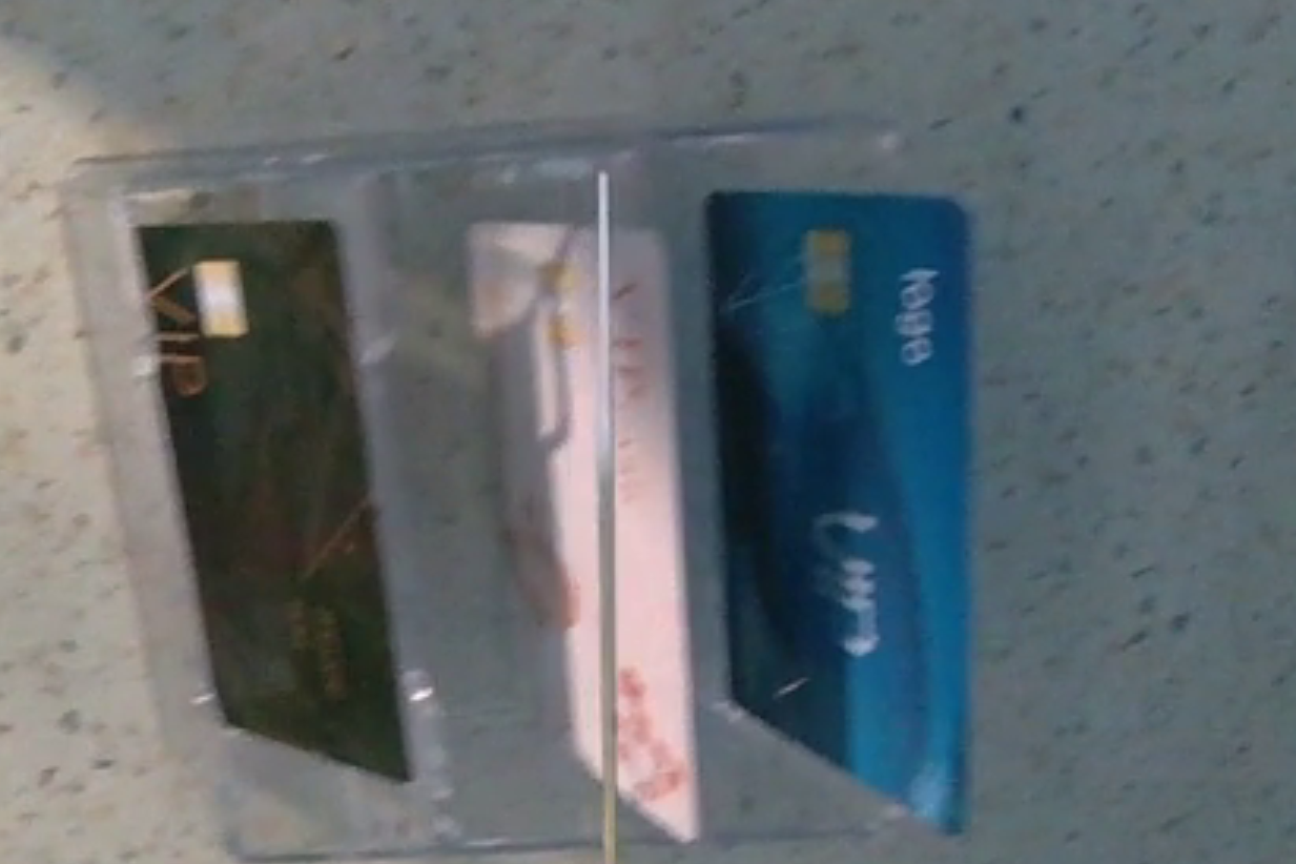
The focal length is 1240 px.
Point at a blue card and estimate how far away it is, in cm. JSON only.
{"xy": [846, 509], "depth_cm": 17.1}
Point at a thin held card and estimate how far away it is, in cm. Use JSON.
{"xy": [610, 446], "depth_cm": 16.4}
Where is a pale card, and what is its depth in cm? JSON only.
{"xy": [641, 607], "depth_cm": 17.2}
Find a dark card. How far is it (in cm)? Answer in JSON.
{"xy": [282, 490], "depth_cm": 18.6}
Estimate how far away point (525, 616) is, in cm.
20.5
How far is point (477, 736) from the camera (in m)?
0.225
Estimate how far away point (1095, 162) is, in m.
0.225
